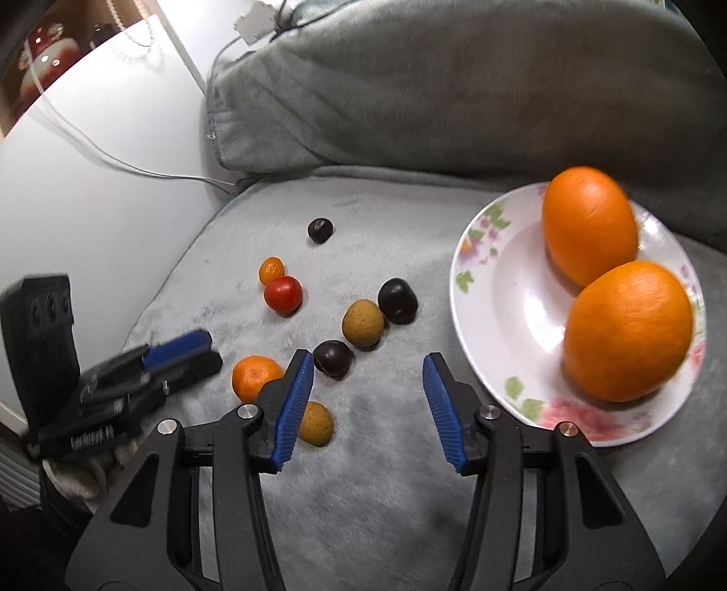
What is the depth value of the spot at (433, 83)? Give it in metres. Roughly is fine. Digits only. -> 0.17
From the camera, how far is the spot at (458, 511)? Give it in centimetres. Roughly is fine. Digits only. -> 10
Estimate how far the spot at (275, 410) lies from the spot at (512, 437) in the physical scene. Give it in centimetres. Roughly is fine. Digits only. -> 7
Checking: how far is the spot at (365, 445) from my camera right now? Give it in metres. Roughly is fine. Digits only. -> 0.14
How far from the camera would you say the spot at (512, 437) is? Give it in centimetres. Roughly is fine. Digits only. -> 6
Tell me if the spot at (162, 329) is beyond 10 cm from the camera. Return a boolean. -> True
